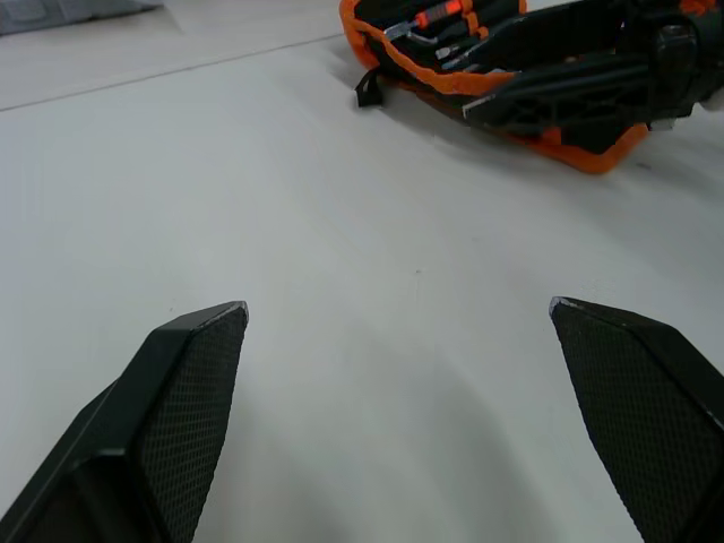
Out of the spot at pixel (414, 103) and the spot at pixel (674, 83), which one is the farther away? The spot at pixel (414, 103) is deeper.
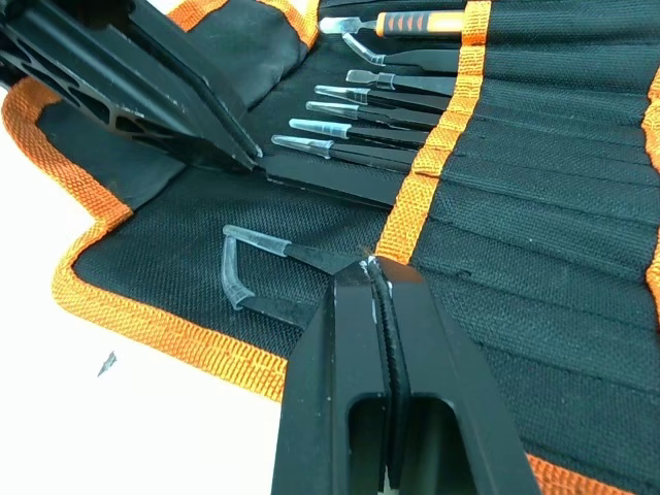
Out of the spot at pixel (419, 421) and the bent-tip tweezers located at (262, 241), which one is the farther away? The bent-tip tweezers located at (262, 241) is deeper.
